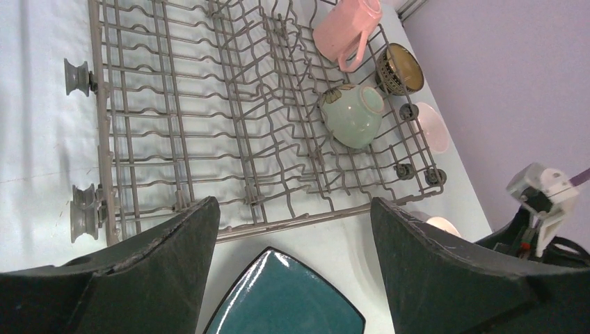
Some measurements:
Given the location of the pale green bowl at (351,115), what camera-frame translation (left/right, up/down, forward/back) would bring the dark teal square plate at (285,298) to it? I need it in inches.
Right: 4.0 inches, up: 9.2 inches, forward: 5.4 inches
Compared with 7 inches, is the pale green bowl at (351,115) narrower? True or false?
True
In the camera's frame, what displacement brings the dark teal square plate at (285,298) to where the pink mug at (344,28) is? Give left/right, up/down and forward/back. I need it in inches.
Right: 3.7 inches, up: 15.3 inches, forward: 6.6 inches
